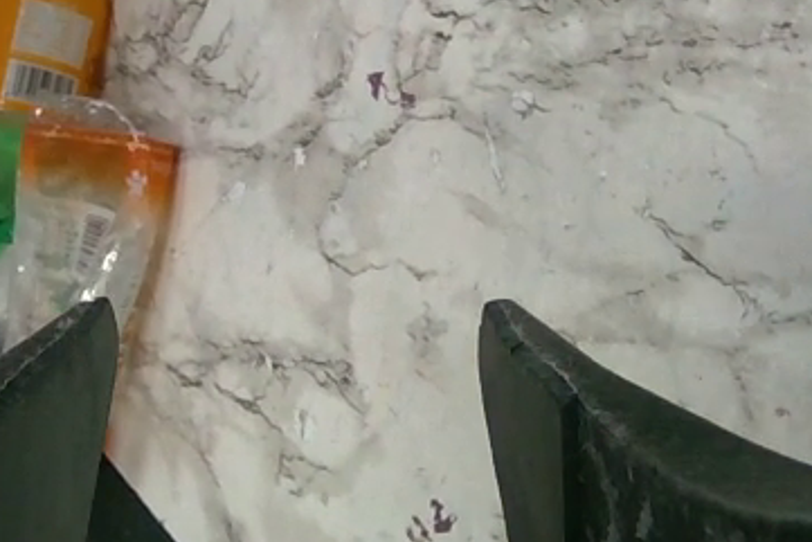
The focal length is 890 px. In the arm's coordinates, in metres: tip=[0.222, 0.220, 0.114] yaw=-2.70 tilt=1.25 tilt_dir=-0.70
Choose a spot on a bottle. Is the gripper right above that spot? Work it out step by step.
Bottle: pixel (39, 32)
Going straight down, the gripper lands at: (635, 328)
Error right in the picture ≈ -0.275 m
Error up in the picture ≈ 0.150 m
Picture right, in the arm's axes = (cos(yaw), sin(yaw)) = (cos(-2.70), sin(-2.70)) = (-0.904, -0.427)
Picture up, in the arm's axes = (-sin(yaw), cos(yaw)) = (0.427, -0.904)
Move = error right × picture right + error up × picture up = -0.275 × (-0.904, -0.427) + 0.150 × (0.427, -0.904) = (0.313, -0.018) m
Goal = tip + move = (0.222, 0.220) + (0.313, -0.018) = (0.535, 0.202) m
Distance to move = √(0.313² + (-0.018)²) = 0.314 m
Lined up (within 0.02 m)? 0.314 ≥ 0.02, so no
